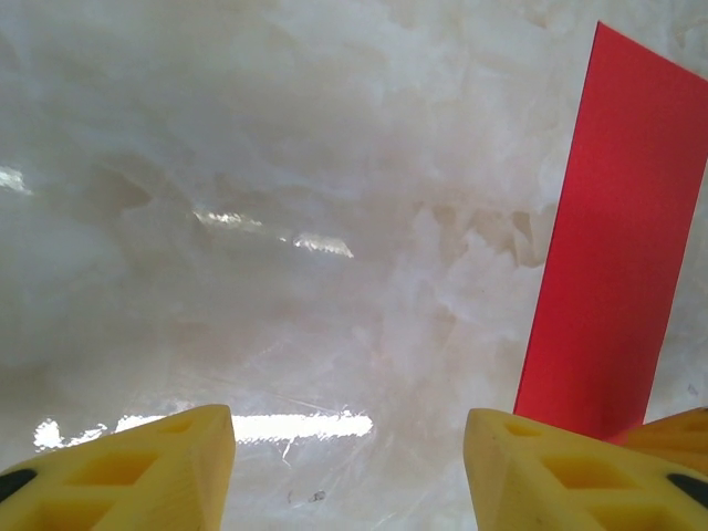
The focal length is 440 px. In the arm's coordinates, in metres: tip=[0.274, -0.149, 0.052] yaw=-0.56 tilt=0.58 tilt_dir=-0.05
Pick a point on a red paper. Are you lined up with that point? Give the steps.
Red paper: pixel (639, 141)
Where the gripper would land: (281, 362)
Gap right in the image ~ 0.161 m
Gap up in the image ~ 0.073 m
Image right, in the arm's axes = (cos(yaw), sin(yaw)) = (cos(-0.56), sin(-0.56)) = (0.847, -0.531)
Image up, in the arm's axes = (-sin(yaw), cos(yaw)) = (0.531, 0.847)
Move = gap right * image right + gap up * image up = 0.161 * (0.847, -0.531) + 0.073 * (0.531, 0.847) = (0.175, -0.024) m
New position = tip + move = (0.274, -0.149) + (0.175, -0.024) = (0.449, -0.173) m
Length of the move = sqrt(0.175**2 + (-0.024)**2) = 0.177 m
Lined up (within 0.02 m)? 0.177 >= 0.02, so no
